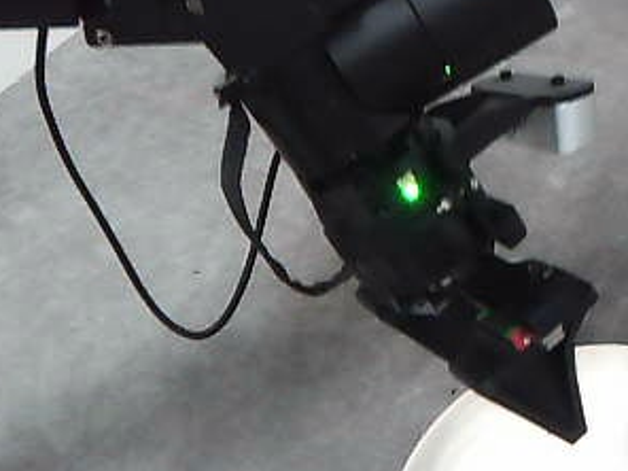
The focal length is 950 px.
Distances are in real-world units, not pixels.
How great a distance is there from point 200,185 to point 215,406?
203 mm

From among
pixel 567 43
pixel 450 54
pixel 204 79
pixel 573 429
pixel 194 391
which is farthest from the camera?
pixel 204 79

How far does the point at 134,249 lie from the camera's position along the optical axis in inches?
27.24

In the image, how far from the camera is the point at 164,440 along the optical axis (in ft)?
1.85

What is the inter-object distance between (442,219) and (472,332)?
5.1 cm

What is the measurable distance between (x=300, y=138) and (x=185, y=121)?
45.8cm

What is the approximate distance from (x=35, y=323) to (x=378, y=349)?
25.2 cm

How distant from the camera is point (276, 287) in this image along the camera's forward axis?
24.33 inches

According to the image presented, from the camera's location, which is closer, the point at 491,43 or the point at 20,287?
the point at 491,43

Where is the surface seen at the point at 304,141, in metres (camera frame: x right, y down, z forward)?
(-0.003, -0.032, 0.331)

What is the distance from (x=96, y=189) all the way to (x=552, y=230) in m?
0.35

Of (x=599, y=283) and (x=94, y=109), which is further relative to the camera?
(x=94, y=109)

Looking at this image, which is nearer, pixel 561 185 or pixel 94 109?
pixel 561 185

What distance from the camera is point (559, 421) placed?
0.39 meters

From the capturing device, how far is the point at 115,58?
2.861ft

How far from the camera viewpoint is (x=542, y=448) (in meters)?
0.46

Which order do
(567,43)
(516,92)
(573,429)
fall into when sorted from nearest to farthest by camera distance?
1. (516,92)
2. (573,429)
3. (567,43)

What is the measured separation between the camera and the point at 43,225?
74.3 cm

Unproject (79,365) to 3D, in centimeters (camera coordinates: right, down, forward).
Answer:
(-14.8, 8.4, 63.1)

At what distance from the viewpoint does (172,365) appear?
0.60m

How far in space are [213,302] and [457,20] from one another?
14.16 inches

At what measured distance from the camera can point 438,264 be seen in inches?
13.98

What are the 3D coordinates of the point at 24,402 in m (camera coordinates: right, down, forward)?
(-0.180, 0.106, 0.625)
